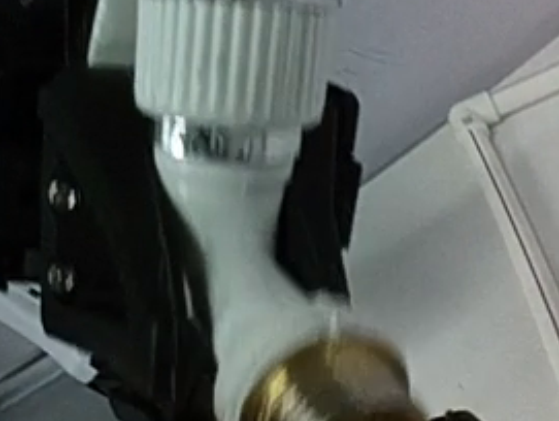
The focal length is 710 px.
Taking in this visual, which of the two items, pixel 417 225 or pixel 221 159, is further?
pixel 417 225

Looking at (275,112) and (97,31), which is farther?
(97,31)

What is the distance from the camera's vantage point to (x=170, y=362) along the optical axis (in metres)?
0.13

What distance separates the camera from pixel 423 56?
74.5cm

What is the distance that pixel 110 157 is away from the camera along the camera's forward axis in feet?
0.47

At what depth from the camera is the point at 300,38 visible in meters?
0.13

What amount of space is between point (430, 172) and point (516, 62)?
0.673 ft

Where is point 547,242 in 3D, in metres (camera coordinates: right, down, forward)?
(0.232, 0.033, 0.590)

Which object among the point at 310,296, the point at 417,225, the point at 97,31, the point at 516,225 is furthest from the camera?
the point at 417,225

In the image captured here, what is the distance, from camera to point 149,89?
0.13m

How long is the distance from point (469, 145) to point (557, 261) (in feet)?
0.58

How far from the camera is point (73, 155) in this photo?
0.15 metres

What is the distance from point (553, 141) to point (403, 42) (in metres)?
0.19

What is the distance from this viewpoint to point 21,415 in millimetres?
731

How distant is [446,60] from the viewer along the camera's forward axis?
76.1 cm

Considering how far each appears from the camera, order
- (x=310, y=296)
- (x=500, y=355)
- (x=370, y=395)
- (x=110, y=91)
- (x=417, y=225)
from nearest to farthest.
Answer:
(x=370, y=395), (x=310, y=296), (x=110, y=91), (x=500, y=355), (x=417, y=225)

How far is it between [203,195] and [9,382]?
70.7 cm

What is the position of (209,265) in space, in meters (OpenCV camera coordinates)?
(-0.013, 0.010, 0.128)

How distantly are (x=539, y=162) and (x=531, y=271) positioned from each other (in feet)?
0.41

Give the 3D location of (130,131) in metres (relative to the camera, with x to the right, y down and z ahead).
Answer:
(-0.032, -0.017, 0.148)

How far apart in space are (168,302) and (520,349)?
1.540 ft

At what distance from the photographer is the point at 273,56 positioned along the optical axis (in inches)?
4.95
